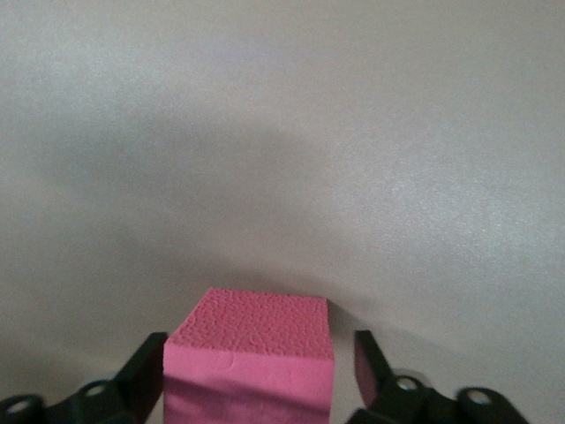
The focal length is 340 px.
Is the red block located at (249, 358) within a radius of 1 inch around the gripper fingertips? Write 1 for yes and 0 for no.
0

